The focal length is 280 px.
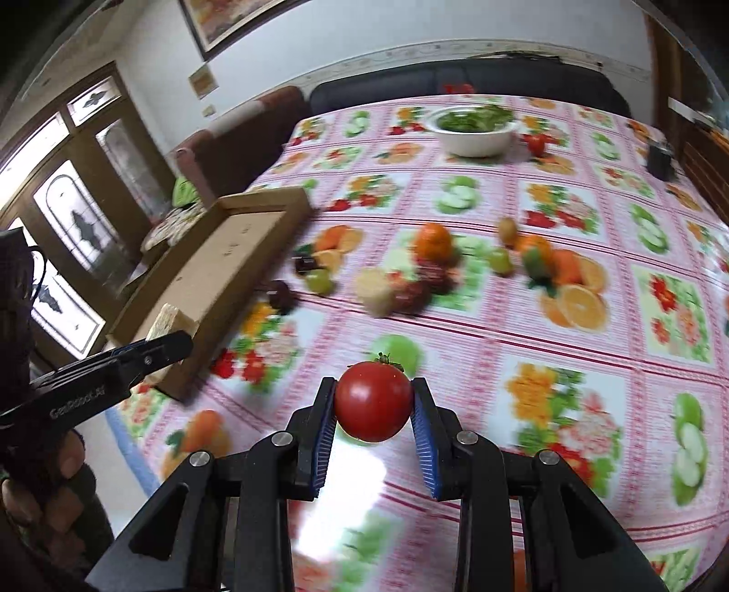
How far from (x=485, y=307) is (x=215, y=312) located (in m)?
0.243

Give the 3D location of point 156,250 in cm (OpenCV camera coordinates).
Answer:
(-147.2, -42.8, 146.5)

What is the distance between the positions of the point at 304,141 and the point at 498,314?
57.8 centimetres

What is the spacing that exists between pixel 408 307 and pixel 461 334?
4.6cm

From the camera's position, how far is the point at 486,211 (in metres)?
0.273

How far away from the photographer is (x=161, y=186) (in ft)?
7.725

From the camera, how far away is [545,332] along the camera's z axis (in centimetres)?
17.7

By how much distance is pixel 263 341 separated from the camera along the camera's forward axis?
0.800 ft

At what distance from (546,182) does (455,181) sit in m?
0.122

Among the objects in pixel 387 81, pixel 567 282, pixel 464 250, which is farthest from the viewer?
pixel 387 81

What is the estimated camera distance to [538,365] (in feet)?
0.541

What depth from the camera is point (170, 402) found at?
0.729ft

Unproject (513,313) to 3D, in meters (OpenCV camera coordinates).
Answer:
(0.108, 0.001, 0.194)

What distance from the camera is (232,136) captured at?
3.760ft

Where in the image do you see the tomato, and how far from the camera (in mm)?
(372,400), 98 mm

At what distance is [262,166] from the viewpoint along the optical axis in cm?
136.0

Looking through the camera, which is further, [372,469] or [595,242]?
[595,242]

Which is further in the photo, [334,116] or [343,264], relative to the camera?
[334,116]
